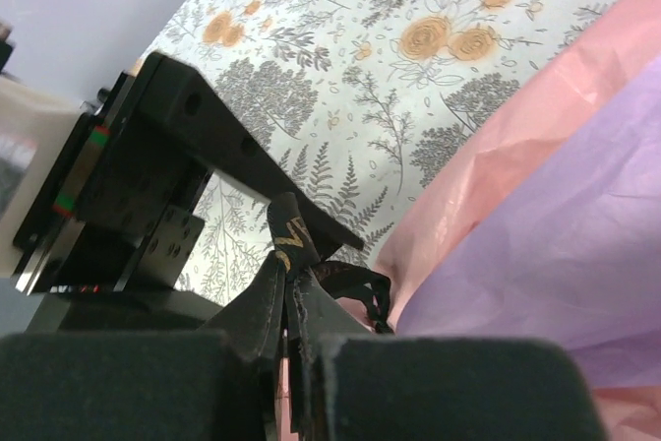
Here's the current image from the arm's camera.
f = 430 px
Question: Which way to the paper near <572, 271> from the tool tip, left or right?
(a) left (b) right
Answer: b

